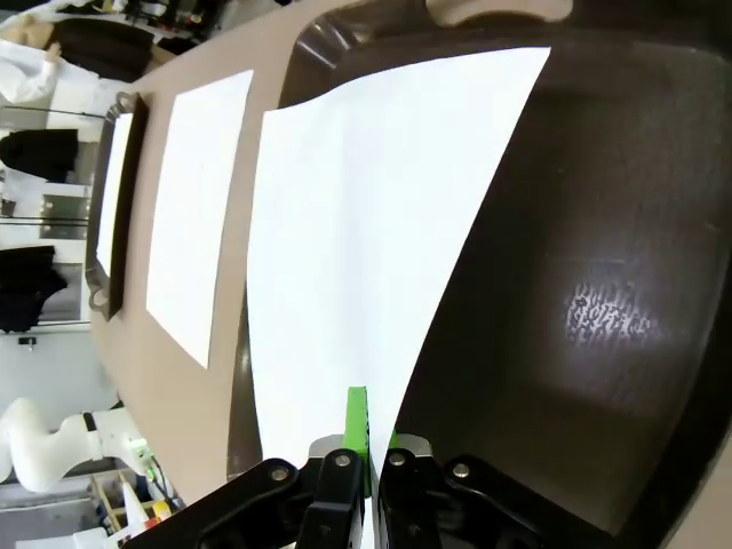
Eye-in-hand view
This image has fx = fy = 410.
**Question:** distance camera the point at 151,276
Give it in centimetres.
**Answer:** 50.9cm

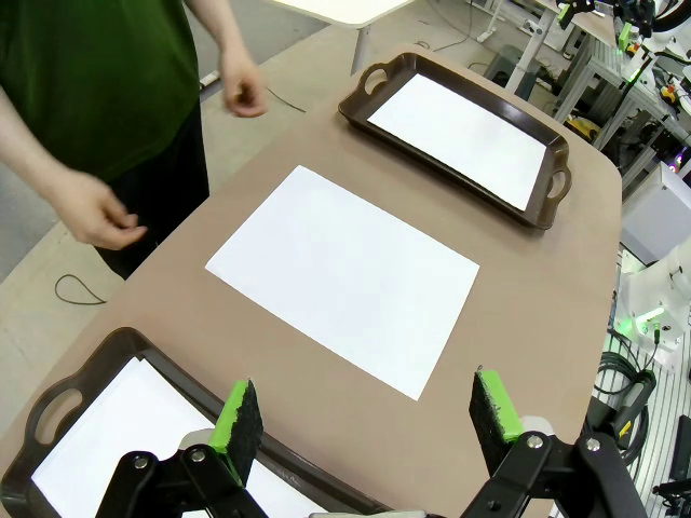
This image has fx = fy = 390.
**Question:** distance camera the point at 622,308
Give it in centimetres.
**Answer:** 70.2cm

